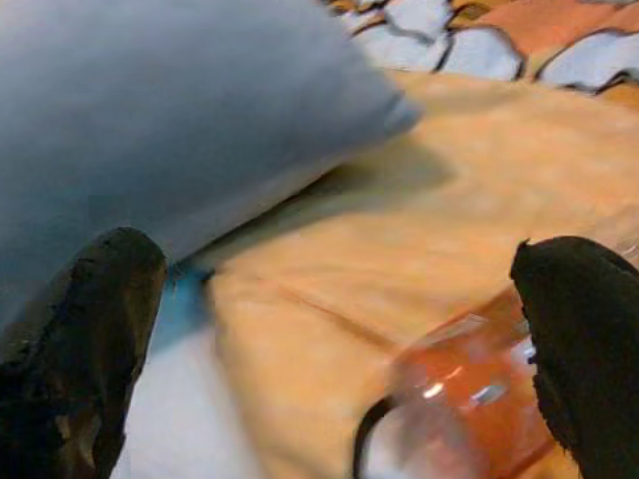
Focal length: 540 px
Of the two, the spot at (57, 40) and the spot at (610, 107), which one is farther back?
the spot at (610, 107)

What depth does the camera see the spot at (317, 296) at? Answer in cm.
approx. 26.3 centimetres

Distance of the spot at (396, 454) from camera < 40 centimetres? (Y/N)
Y

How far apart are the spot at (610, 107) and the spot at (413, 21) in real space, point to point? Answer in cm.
approx. 23.0 centimetres

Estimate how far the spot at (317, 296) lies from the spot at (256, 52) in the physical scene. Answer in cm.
approx. 12.4 centimetres

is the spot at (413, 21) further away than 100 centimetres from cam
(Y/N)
N

